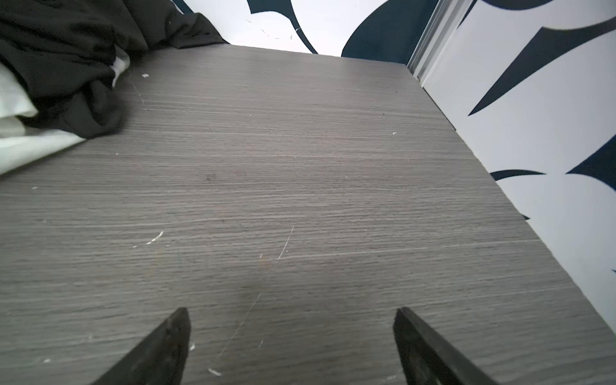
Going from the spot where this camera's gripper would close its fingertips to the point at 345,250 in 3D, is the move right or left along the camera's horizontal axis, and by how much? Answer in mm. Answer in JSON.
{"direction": "right", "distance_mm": 39}

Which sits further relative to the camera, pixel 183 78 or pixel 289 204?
pixel 183 78

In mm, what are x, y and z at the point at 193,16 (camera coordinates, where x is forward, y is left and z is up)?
(319, 152, 244)

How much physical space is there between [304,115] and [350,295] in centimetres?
19.5

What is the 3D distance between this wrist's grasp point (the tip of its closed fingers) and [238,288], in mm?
59

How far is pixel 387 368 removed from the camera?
0.125 m

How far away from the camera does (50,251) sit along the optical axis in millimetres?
139

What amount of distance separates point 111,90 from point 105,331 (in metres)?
0.217

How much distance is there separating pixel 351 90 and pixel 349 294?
272 millimetres

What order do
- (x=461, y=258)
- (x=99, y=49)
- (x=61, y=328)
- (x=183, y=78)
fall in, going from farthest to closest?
(x=183, y=78)
(x=99, y=49)
(x=461, y=258)
(x=61, y=328)

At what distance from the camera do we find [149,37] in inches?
10.98

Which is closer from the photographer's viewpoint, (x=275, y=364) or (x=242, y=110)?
(x=275, y=364)

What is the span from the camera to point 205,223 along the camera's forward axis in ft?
0.536

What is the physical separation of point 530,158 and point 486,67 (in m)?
0.145

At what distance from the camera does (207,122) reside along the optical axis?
231 millimetres

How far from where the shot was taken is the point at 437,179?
232 mm

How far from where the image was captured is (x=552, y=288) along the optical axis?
0.566ft

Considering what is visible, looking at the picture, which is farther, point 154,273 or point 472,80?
point 472,80

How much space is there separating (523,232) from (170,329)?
0.950 ft

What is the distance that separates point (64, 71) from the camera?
17.8 centimetres

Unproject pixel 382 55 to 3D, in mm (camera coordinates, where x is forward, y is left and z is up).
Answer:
(414, -166, 247)

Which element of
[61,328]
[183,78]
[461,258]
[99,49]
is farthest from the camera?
[183,78]

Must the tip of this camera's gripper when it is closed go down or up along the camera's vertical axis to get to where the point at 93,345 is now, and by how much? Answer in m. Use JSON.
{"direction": "down", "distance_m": 0.026}

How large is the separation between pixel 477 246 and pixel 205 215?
9.07 inches

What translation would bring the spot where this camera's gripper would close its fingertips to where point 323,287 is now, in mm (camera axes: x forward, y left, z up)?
(53, -19, -10)

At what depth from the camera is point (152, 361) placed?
0.222ft

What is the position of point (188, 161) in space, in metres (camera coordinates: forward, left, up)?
(0.196, 0.098, 0.026)
